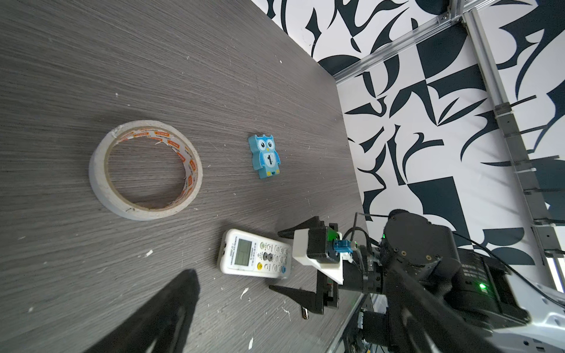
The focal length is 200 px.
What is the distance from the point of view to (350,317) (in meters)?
0.487

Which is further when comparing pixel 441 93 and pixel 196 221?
pixel 441 93

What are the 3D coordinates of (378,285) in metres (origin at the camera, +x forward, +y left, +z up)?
(0.257, -0.116, -0.142)

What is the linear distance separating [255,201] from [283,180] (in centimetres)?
8.8

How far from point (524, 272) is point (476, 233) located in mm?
130

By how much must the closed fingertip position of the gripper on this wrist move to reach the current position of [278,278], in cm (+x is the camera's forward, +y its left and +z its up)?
(23.3, 1.7, -11.9)

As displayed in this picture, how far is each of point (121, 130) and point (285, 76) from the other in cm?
39.0

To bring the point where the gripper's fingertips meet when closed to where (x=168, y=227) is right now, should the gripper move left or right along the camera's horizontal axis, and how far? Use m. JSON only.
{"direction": "left", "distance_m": 0.131}

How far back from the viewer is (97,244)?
16.9cm

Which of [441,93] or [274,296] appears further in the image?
[441,93]

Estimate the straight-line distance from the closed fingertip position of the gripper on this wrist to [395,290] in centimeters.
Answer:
4.8

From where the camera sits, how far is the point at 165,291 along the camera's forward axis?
7.9cm

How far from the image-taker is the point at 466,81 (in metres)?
0.629

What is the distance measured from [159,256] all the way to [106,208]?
6.4cm

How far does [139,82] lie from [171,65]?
5.2cm

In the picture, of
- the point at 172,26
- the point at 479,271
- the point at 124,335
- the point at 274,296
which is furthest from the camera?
the point at 274,296

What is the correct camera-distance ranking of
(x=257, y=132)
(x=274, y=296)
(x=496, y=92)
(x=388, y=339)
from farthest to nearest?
(x=496, y=92) → (x=388, y=339) → (x=257, y=132) → (x=274, y=296)

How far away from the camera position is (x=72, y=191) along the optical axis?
163mm

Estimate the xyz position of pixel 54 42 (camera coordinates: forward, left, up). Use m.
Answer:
(0.174, 0.207, 0.103)

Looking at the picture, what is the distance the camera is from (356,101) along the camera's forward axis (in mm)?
831

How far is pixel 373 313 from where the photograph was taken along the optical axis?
1.614 feet

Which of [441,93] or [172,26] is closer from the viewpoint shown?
[172,26]

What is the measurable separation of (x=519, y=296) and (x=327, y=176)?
15.29 inches

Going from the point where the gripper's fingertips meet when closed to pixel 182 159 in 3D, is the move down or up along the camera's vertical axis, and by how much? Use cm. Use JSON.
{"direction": "up", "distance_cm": 6.1}

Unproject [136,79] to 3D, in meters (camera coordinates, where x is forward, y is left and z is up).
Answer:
(0.219, 0.170, 0.093)

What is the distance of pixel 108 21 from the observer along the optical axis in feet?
0.688

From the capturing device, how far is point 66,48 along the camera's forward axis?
0.179 m
